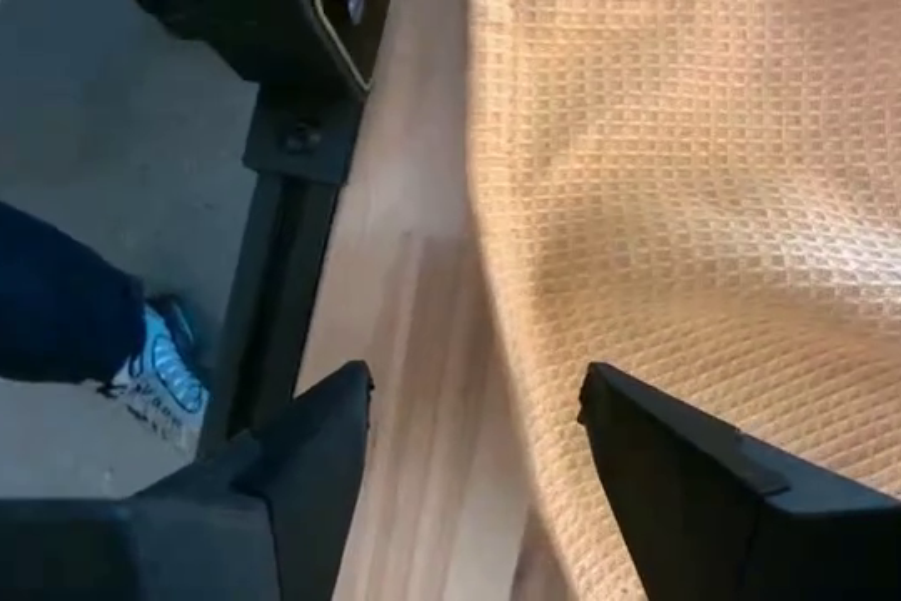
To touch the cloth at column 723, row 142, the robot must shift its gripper 0.056 meters to the right, 0.046 meters up and 0.037 meters forward.
